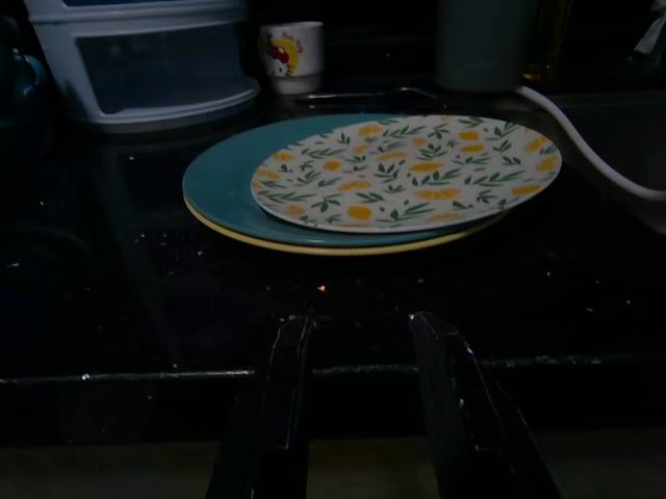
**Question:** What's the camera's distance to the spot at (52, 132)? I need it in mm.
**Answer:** 415 millimetres.

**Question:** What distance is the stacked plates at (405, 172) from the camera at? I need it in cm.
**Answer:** 28.8 centimetres.

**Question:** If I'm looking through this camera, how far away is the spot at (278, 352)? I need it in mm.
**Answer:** 90 millimetres.

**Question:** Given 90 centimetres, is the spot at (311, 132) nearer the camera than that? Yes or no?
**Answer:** Yes.

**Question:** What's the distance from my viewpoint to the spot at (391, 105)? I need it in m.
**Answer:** 0.514 metres.

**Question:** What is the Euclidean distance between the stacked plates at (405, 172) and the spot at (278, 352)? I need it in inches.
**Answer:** 8.6 inches.

